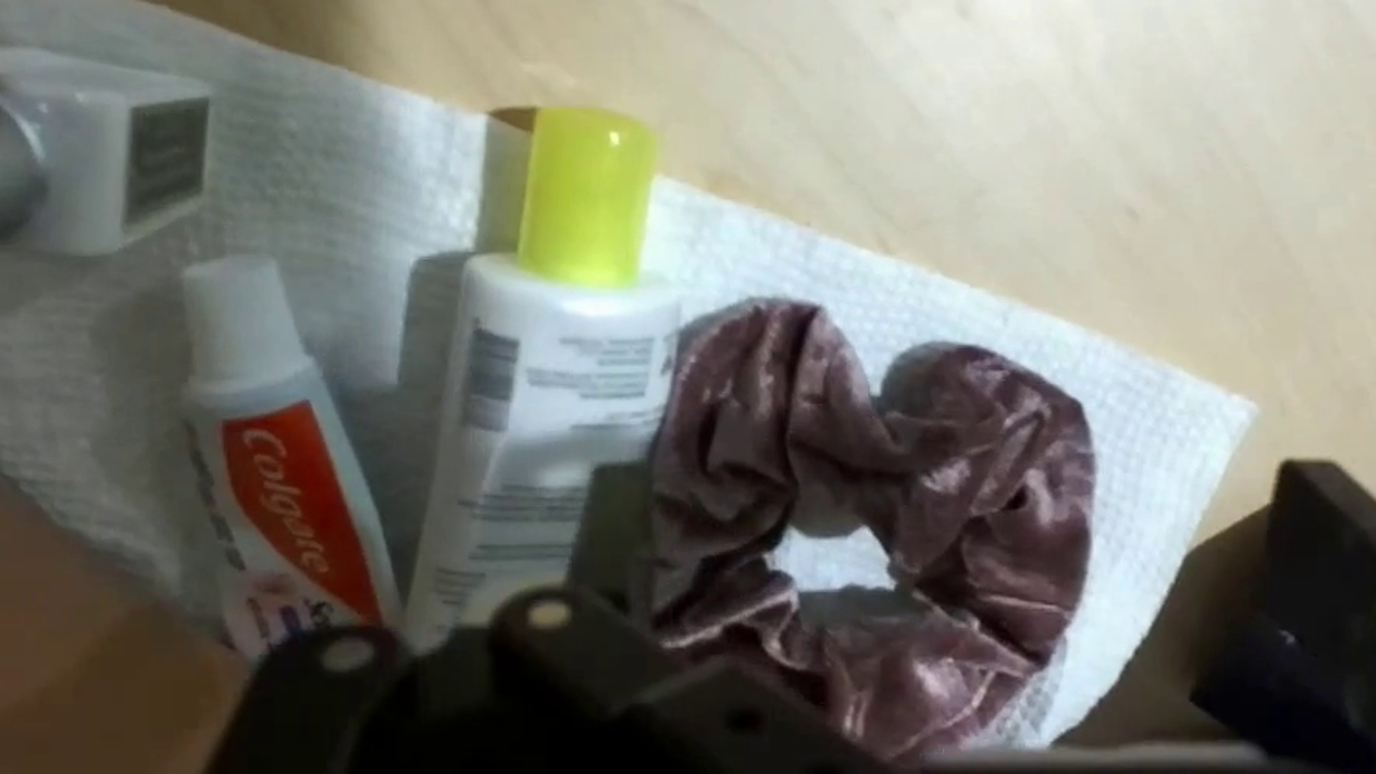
A crop window starts centred on the image; to move it farther from the toothpaste tube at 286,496, should it slide left or right?
right
If the aim is to nudge the maroon scrunchie so it ends up further from the yellow-green cap at 590,173, should the gripper contact the maroon scrunchie on its left or right side from the camera's perspective?
left
With the least rotation, the arm should get the maroon scrunchie off the edge of the image. Should the camera yaw left or right?
left
From the camera's angle, does the toothpaste tube head right if it's pushed away from the yellow-green cap at 590,173?
no
If pixels are streamed from the bottom row upward, does the toothpaste tube arrive after the yellow-green cap at 590,173?
no
